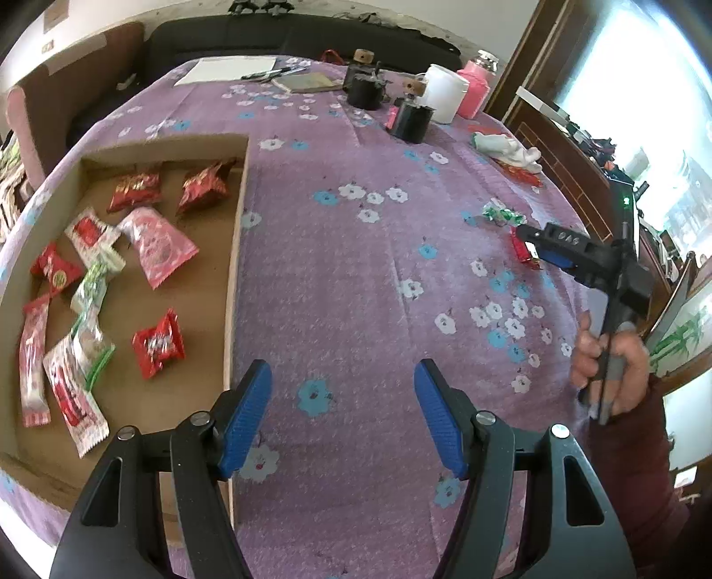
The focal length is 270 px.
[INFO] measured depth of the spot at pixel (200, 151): 0.212 m
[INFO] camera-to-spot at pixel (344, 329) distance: 0.184 m
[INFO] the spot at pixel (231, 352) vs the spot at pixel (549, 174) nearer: the spot at pixel (231, 352)
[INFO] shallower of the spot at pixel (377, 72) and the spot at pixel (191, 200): the spot at pixel (191, 200)
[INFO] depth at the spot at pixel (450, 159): 0.348 m
